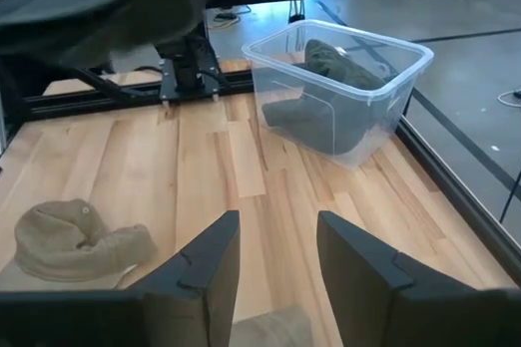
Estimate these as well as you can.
Prompt: What is the up/down distance the TCP must travel in the tool frame to align with the beige cap at column 72, row 256? I need it in m.
Response: down 0.161

Prompt: What is the up/down distance the TCP must travel in the tool frame to align with the stitched brim at column 12, row 280? I need it in m.
Response: down 0.184

Prompt: Which way is the stitched brim at column 12, row 280 from the fingertips, left or right, and how far? I need it in m.
Response: left 0.276

Prompt: How far left or right should I steer the arm to line up with the beige cap at column 72, row 256? I need it in m.
Response: left 0.210

